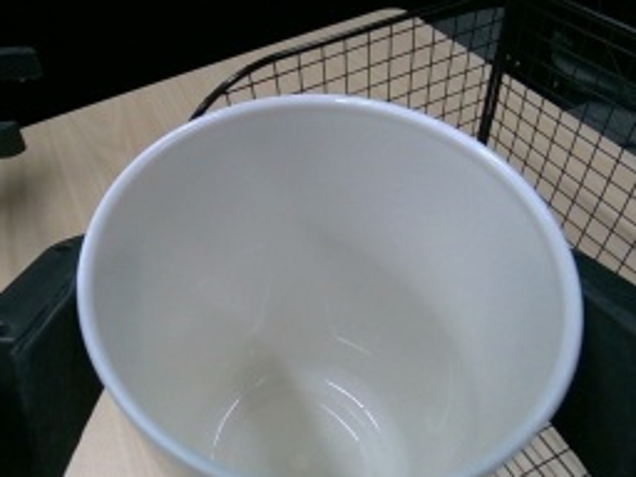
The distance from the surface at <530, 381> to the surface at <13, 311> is 67 millimeters.
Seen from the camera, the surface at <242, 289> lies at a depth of 114 millimeters.
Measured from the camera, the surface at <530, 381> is 75 millimeters away.
